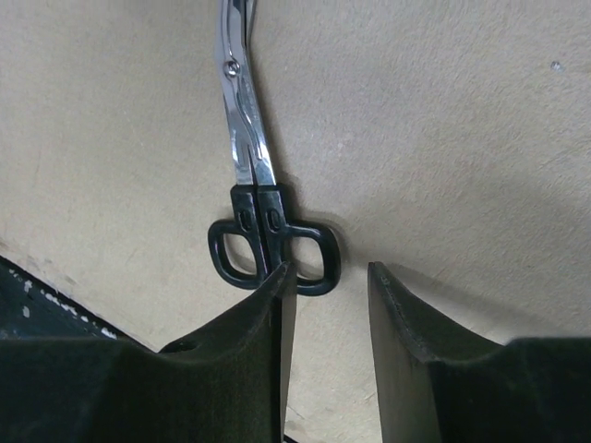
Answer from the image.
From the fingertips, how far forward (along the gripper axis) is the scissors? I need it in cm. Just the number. 2.1
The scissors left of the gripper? yes
